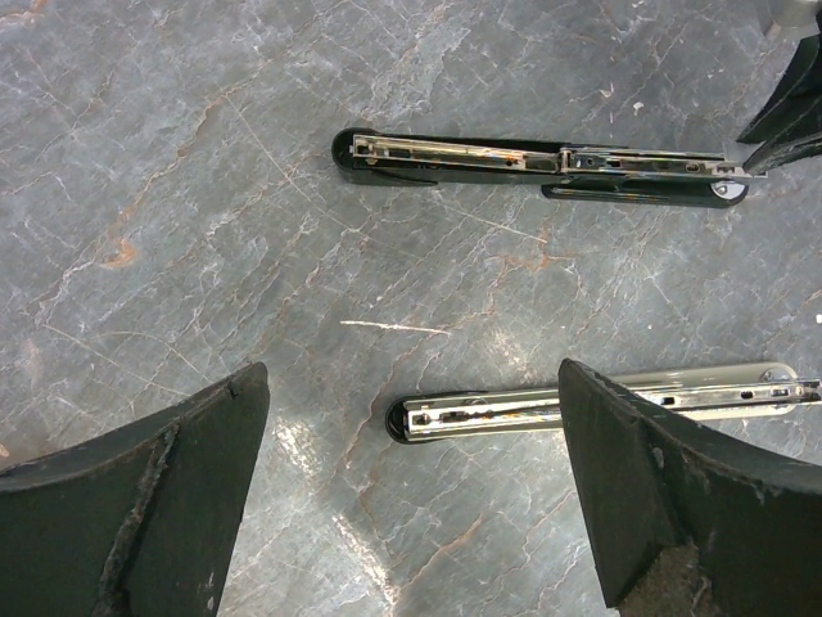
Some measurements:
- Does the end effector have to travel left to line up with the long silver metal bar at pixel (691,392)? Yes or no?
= no
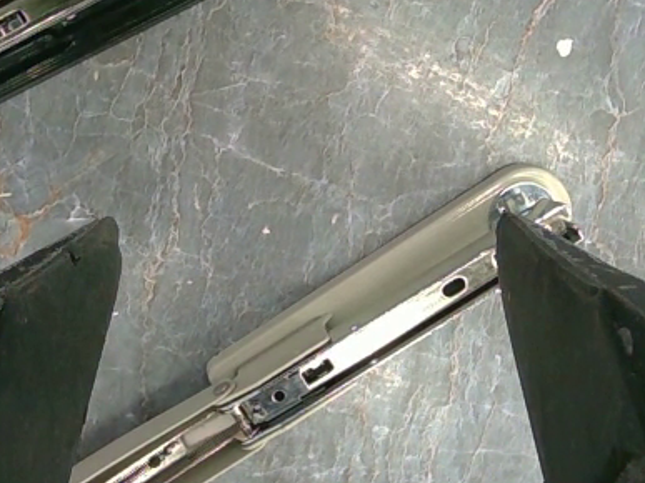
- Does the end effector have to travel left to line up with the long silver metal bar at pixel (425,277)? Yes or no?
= no
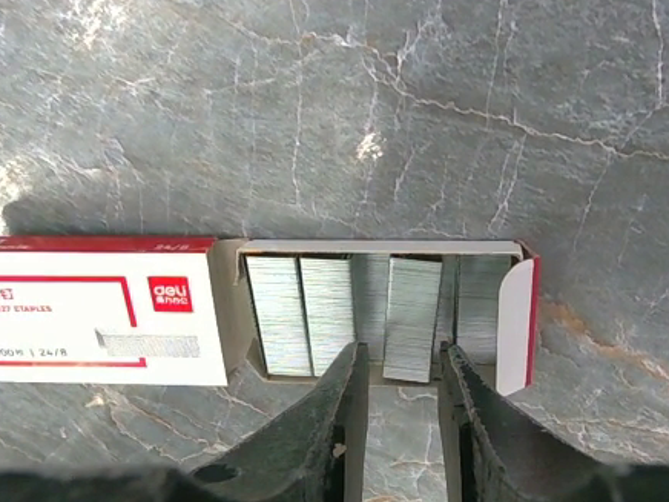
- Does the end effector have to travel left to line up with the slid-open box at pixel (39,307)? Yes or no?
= yes
